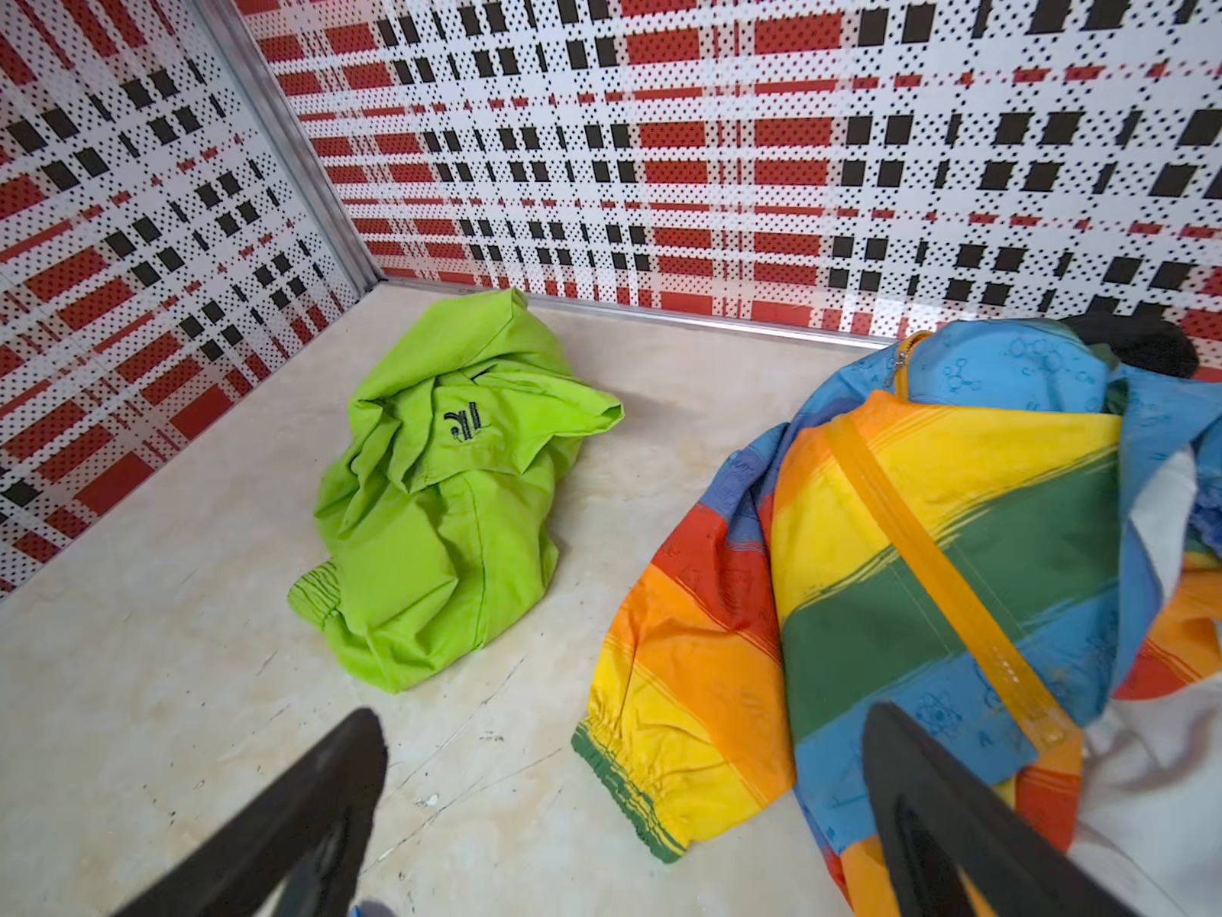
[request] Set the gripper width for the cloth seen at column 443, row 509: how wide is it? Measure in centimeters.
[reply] 16.2 cm.
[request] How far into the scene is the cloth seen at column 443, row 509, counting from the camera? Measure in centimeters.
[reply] 35.9 cm.
